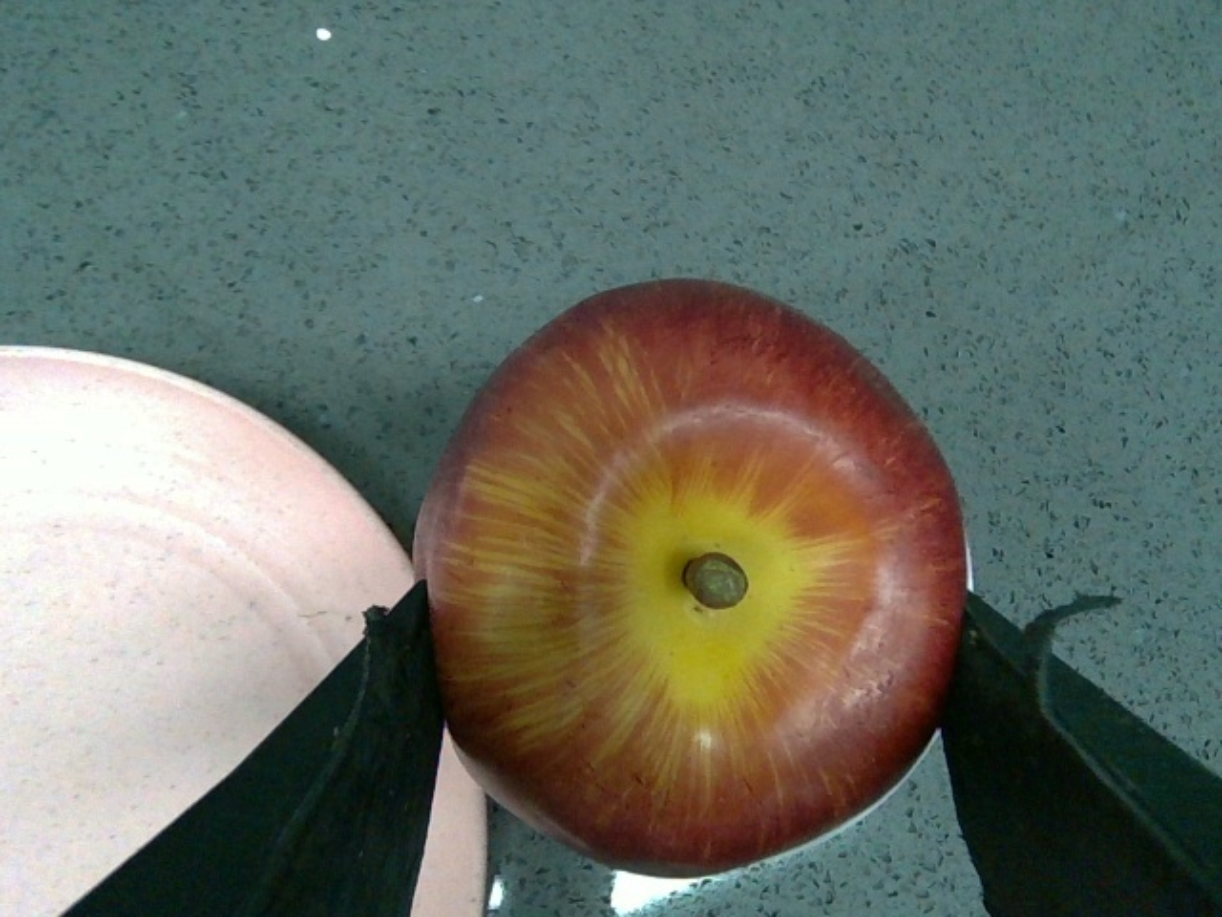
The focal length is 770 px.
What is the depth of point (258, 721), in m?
0.178
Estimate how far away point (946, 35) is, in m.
0.269
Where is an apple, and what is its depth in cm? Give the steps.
Pixel: (694, 564)
Endpoints: (638, 286), (751, 859)
Size in pixels = sqrt((751 - 638)^2 + (859 - 286)^2) = 584 px
Actual size: about 6.9 cm
Distance = focal length * actual size / size in pixels = 770 * 6.9 / 584 = 9.1 cm
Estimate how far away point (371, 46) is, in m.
0.247
